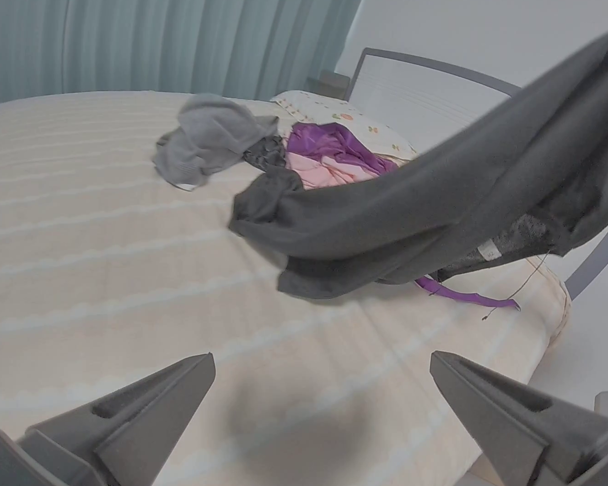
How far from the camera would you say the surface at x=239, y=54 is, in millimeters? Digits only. 1155
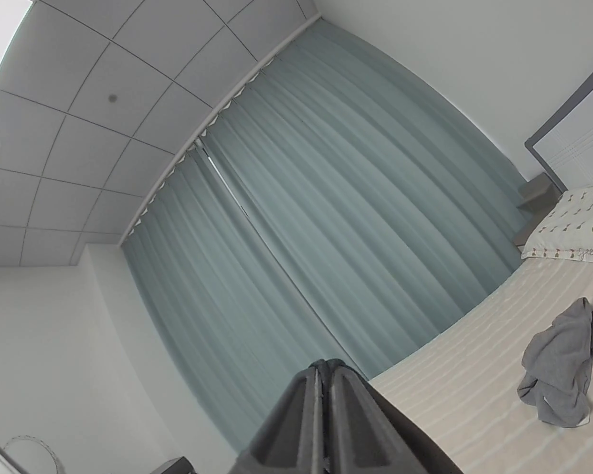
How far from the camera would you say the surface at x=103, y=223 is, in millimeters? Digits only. 2326
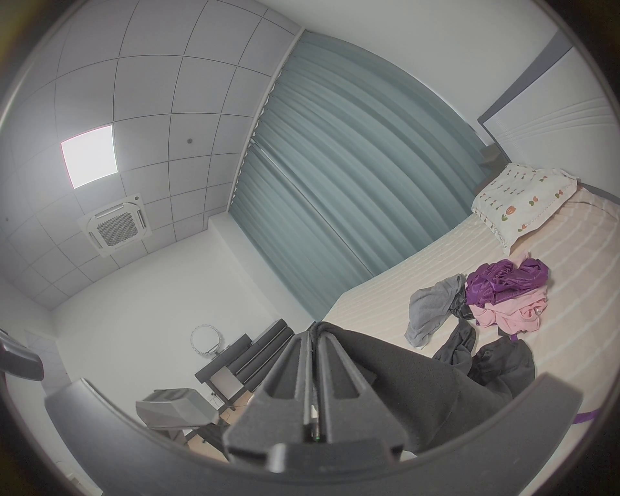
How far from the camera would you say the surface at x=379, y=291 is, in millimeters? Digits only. 1173
